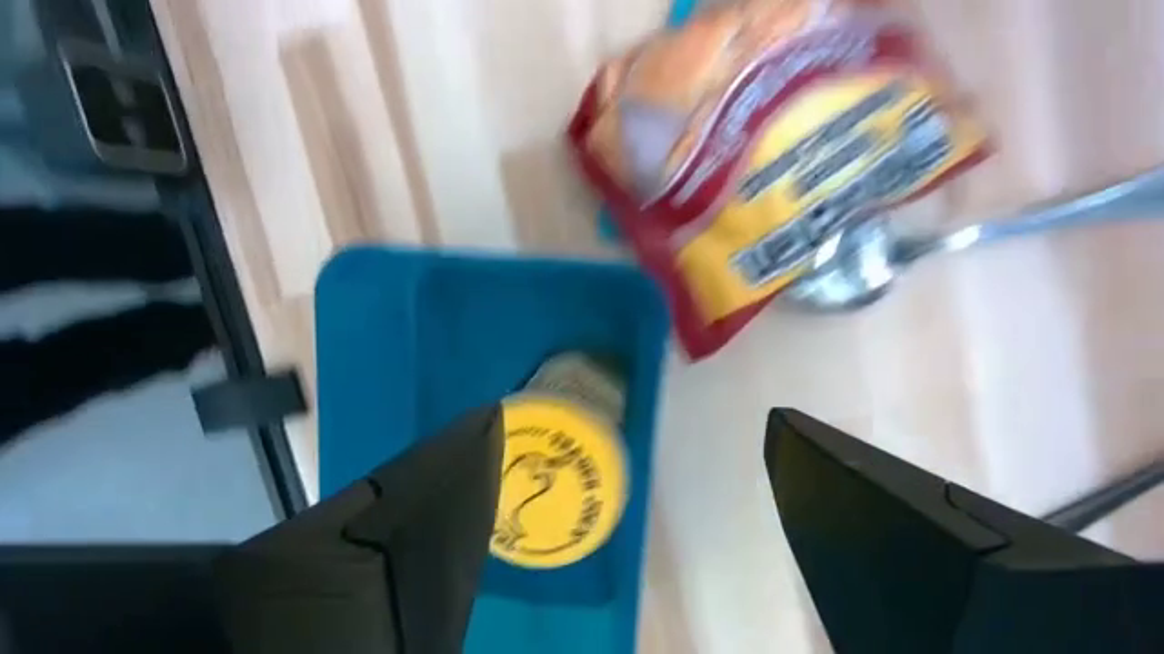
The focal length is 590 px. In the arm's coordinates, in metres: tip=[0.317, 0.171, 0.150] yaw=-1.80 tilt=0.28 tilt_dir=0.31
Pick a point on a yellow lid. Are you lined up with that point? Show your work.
Yellow lid: at (559, 476)
Where the gripper would land: (659, 333)
Error right in the image ≈ -0.024 m
Error up in the image ≈ -0.028 m
Image right, in the arm's axes = (cos(yaw), sin(yaw)) = (cos(-1.80), sin(-1.80)) = (-0.227, -0.974)
Image up, in the arm's axes = (-sin(yaw), cos(yaw)) = (0.974, -0.227)
Move = error right × image right + error up × image up = -0.024 × (-0.227, -0.974) + (-0.028) × (0.974, -0.227) = (-0.022, 0.030) m
New position = tip + move = (0.317, 0.171) + (-0.022, 0.030) = (0.295, 0.201) m
Distance to move = √((-0.022)² + 0.030²) = 0.037 m
Lined up (within 0.02 m)? 0.037 ≥ 0.02, so no
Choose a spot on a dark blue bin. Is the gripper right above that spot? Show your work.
Dark blue bin: at (455, 311)
Where the gripper would land: (659, 333)
Error right in the image ≈ -0.094 m
Error up in the image ≈ 0.008 m
Image right, in the arm's axes = (cos(yaw), sin(yaw)) = (cos(-1.80), sin(-1.80)) = (-0.227, -0.974)
Image up, in the arm's axes = (-sin(yaw), cos(yaw)) = (0.974, -0.227)
Move = error right × image right + error up × image up = -0.094 × (-0.227, -0.974) + 0.008 × (0.974, -0.227) = (0.029, 0.090) m
New position = tip + move = (0.317, 0.171) + (0.029, 0.090) = (0.346, 0.261) m
Distance to move = √(0.029² + 0.090²) = 0.095 m
Lined up (within 0.02 m)? 0.095 ≥ 0.02, so no
